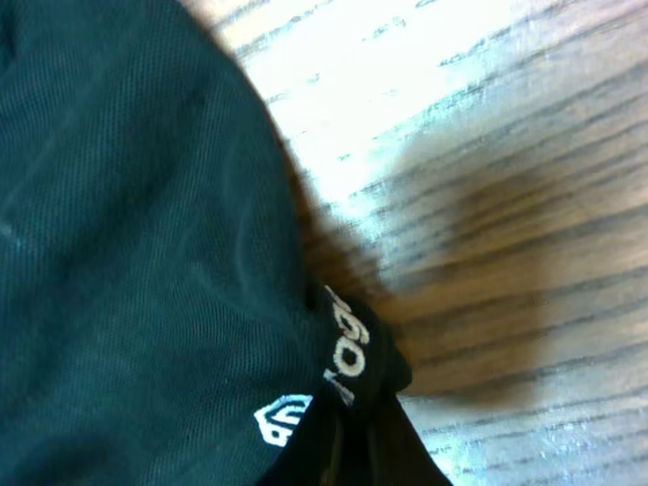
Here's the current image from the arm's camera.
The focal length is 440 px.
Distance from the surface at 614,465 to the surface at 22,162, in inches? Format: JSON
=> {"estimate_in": 6.0}
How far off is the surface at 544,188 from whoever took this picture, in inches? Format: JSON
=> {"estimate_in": 3.4}
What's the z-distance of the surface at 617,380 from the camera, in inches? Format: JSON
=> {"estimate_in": 3.5}
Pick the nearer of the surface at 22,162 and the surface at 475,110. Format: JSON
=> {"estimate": "surface at 475,110"}
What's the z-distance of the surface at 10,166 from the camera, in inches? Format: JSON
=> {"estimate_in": 4.4}
